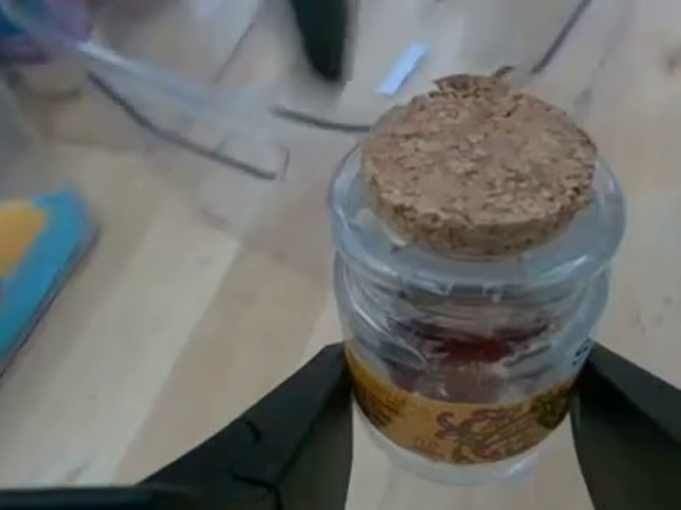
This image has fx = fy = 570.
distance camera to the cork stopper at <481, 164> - 7cm
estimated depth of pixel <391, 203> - 6cm
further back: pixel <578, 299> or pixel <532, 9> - pixel <532, 9>
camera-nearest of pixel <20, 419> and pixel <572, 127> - pixel <572, 127>
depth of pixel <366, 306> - 7cm
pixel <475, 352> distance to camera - 7cm
